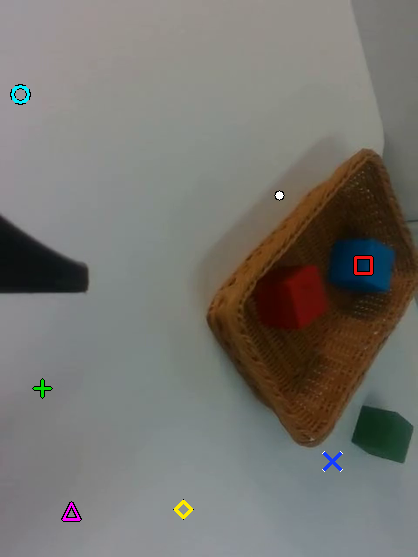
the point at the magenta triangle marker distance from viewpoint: 43.0 centimetres
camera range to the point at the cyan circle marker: 39.8 centimetres
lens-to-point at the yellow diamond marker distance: 50.5 centimetres
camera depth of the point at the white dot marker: 58.7 centimetres
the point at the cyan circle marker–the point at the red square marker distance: 38.6 centimetres
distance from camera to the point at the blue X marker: 65.5 centimetres
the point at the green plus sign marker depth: 41.2 centimetres
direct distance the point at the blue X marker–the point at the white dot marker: 33.0 centimetres
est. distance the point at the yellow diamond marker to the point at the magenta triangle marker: 11.8 centimetres
